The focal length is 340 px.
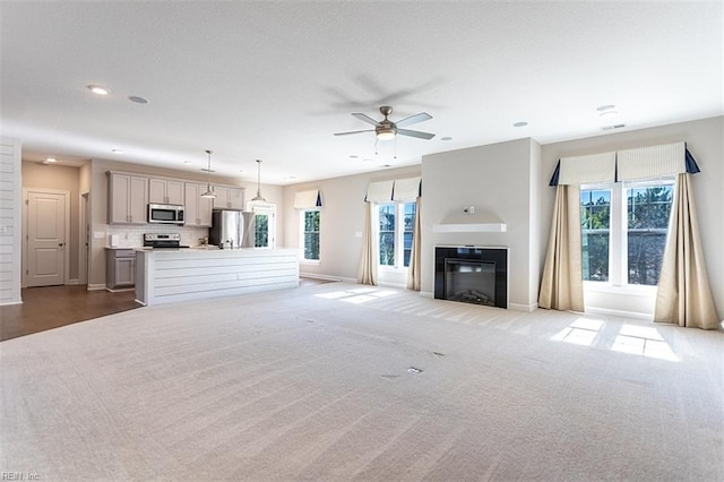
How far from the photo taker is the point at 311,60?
3.23m

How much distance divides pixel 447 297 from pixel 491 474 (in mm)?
4945

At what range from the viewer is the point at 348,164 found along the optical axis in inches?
311

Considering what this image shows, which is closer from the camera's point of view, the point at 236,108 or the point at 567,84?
the point at 567,84

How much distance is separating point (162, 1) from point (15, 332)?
434 cm

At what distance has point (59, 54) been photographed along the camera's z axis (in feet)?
10.3

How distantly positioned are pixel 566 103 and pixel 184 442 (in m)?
5.09

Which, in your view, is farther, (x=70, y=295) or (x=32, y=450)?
(x=70, y=295)

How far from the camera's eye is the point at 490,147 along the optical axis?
239 inches

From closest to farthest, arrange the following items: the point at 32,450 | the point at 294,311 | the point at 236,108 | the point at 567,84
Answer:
the point at 32,450
the point at 567,84
the point at 236,108
the point at 294,311

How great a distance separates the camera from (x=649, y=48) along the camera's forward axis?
298 centimetres

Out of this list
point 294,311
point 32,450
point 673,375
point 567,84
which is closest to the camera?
point 32,450

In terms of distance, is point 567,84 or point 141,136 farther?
point 141,136

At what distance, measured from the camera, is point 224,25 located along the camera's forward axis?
8.93ft

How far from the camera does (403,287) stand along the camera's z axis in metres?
8.05

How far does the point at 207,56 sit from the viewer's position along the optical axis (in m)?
3.18

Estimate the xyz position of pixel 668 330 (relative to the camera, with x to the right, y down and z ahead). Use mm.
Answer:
(4065, 1195, 4543)

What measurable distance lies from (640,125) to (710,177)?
1.12m

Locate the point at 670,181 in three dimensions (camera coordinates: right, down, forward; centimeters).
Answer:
(453, -87, 503)

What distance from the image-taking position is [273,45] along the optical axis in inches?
118

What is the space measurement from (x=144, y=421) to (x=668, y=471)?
121 inches

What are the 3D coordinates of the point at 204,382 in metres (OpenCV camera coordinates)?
(-1.30, 1.17, 2.82)

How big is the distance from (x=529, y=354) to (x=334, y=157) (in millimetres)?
5223
